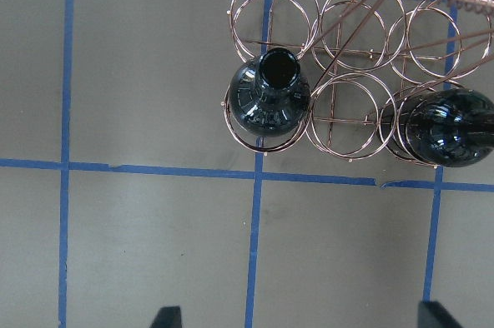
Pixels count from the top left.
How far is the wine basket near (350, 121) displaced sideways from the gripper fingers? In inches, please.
3.6 inches to the right
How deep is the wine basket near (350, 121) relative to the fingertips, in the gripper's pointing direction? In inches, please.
13.4 inches
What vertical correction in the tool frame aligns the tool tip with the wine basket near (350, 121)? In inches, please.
3.5 inches up
